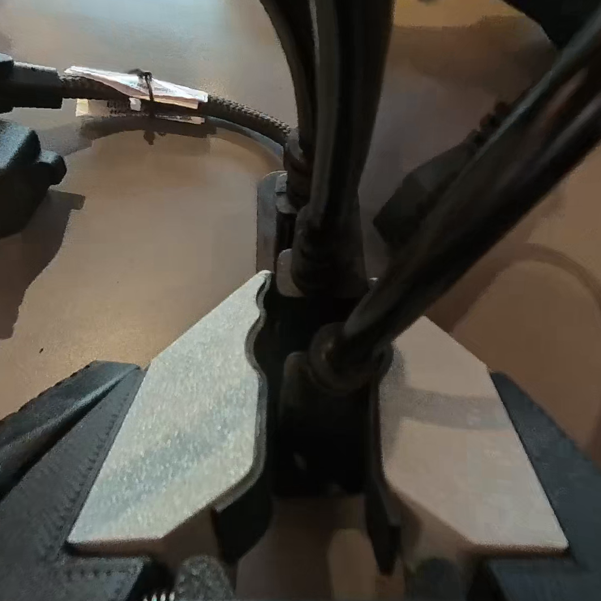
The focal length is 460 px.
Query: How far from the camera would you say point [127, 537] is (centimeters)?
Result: 6.3 cm
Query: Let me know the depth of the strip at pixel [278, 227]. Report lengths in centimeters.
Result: 14.0 cm
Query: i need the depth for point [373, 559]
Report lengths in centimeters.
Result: 14.3 cm
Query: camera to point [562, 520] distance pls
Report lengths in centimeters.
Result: 6.3 cm
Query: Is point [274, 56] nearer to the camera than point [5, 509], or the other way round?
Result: point [5, 509]
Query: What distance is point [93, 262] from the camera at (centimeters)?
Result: 18.0 cm
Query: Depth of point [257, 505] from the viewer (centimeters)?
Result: 7.2 cm
